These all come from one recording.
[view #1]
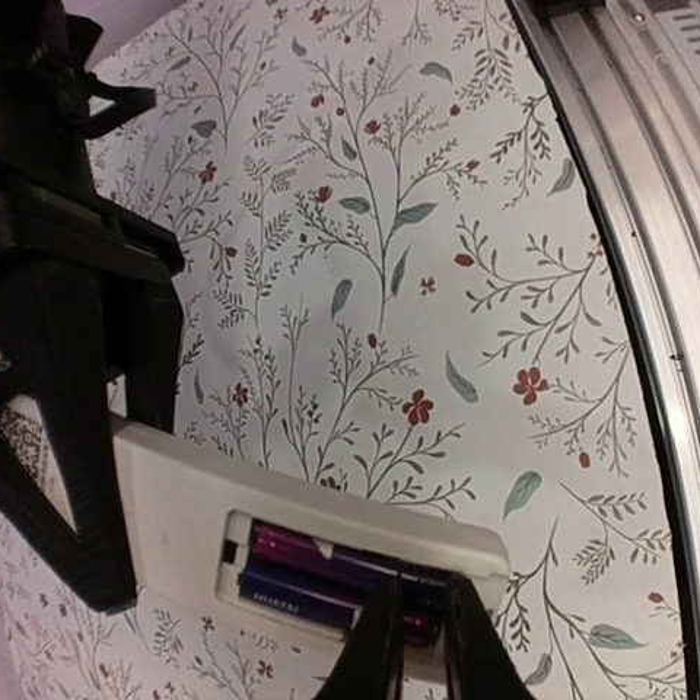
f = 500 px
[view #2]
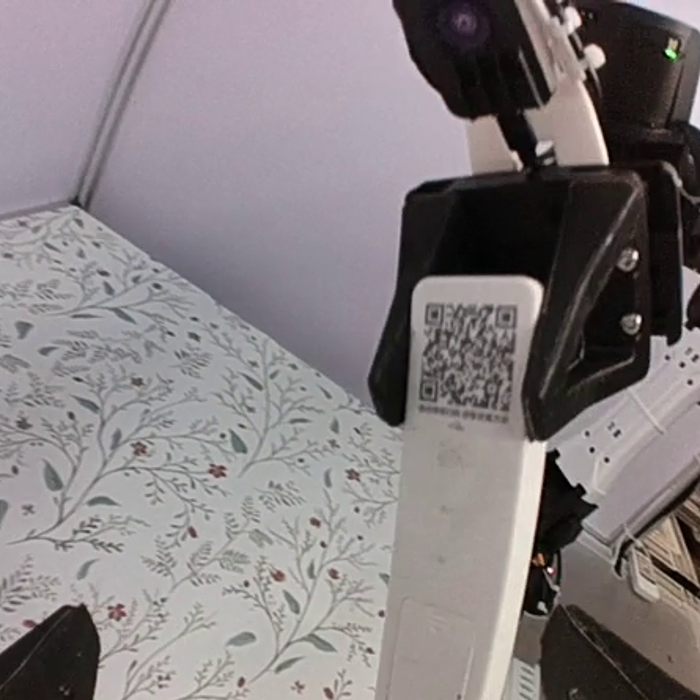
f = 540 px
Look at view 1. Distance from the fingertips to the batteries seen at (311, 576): 2.5 centimeters.
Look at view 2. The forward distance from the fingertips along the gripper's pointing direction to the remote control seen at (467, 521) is 3.8 centimeters.
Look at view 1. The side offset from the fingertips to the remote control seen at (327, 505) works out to 2.1 centimeters to the left.
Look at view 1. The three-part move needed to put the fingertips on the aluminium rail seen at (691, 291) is 14.3 centimeters to the right, 1.1 centimeters up and 16.8 centimeters forward.
